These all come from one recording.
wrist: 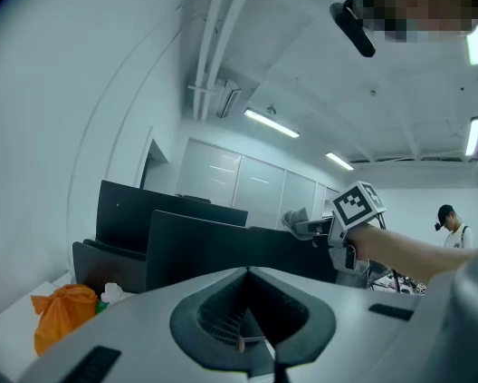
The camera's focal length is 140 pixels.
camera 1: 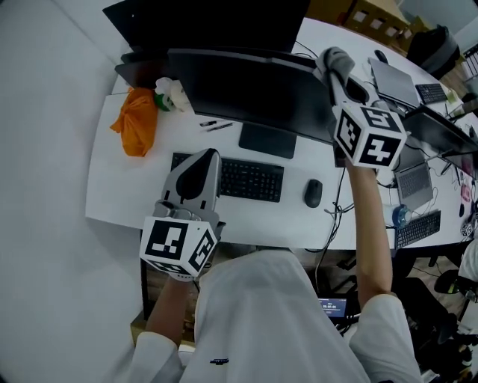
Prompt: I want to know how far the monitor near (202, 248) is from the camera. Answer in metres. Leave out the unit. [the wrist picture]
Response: 0.26

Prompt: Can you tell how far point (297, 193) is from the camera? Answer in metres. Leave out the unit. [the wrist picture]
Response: 3.42

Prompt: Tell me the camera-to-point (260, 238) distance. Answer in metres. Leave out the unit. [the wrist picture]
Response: 0.29

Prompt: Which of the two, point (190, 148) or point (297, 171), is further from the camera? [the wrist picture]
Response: point (297, 171)

